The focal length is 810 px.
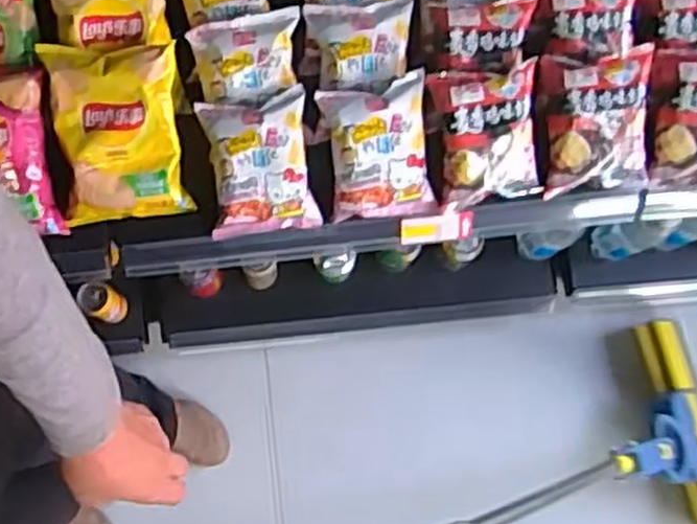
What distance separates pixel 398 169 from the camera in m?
0.995

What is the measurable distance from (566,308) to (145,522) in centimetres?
79.6

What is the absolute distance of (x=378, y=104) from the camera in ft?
3.174

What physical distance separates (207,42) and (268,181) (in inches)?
7.16

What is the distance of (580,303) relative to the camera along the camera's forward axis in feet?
4.555

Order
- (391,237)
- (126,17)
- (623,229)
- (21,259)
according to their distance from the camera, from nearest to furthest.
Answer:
(21,259)
(126,17)
(391,237)
(623,229)

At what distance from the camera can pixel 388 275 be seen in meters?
1.341

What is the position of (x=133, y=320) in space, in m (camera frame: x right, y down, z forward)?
(-0.345, 0.094, 1.265)

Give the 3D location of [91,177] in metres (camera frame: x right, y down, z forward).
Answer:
(-0.315, -0.104, 0.964)

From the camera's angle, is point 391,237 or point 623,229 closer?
point 391,237

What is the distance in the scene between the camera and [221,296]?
1.336 meters

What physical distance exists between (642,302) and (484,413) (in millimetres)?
318

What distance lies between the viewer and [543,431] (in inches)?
52.77

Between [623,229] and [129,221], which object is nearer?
[129,221]

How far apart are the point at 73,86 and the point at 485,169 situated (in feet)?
1.651

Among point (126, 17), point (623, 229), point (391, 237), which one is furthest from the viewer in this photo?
point (623, 229)

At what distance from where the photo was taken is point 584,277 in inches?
53.46

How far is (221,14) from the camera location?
0.976 metres

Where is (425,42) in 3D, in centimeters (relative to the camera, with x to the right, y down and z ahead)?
(9.6, -27.6, 103.2)

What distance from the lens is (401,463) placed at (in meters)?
1.356

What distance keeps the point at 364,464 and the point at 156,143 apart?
0.685 m

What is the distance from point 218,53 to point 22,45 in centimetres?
24.0

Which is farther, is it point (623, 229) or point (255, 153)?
point (623, 229)
